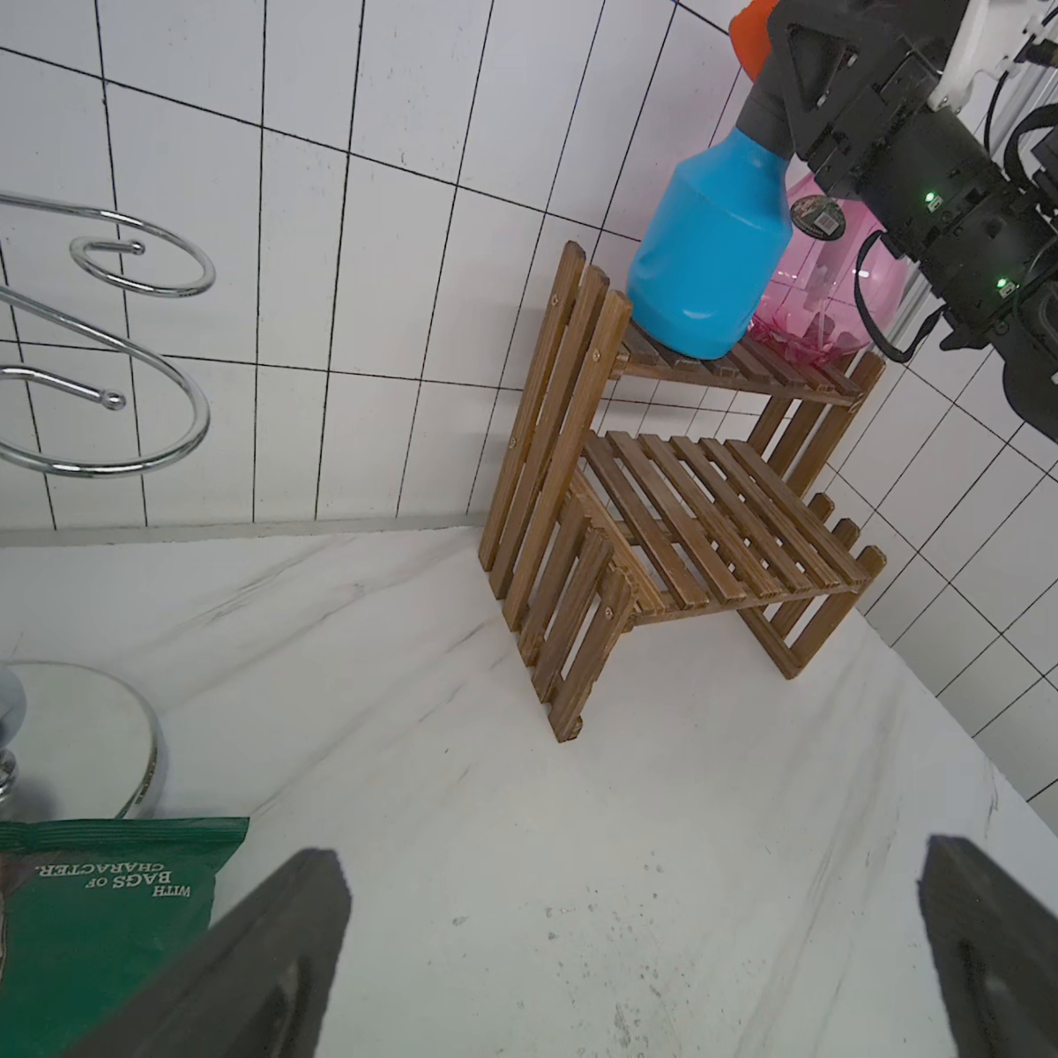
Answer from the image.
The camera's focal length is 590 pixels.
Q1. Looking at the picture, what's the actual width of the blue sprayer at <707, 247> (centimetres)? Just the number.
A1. 8.8

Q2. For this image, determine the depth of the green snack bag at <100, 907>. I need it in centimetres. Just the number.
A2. 26.6

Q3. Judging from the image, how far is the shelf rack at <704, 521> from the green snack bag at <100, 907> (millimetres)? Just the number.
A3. 426

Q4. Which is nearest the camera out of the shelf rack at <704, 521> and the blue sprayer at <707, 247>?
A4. blue sprayer

